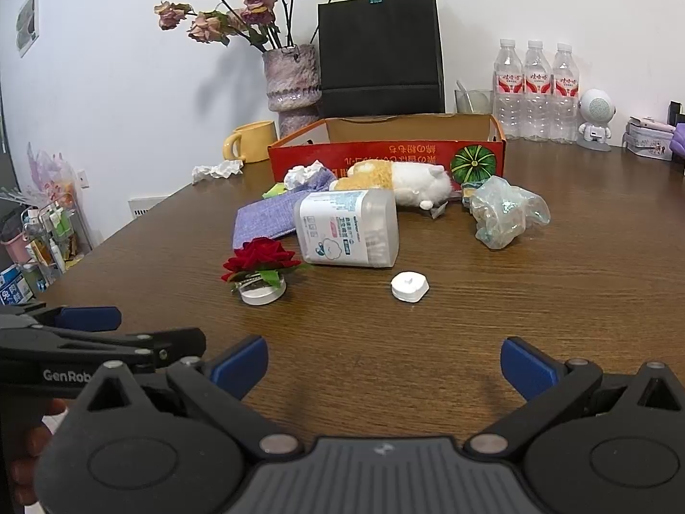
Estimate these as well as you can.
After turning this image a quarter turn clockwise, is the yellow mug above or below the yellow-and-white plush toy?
above
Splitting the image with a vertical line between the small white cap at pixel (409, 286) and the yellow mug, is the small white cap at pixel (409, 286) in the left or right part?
right
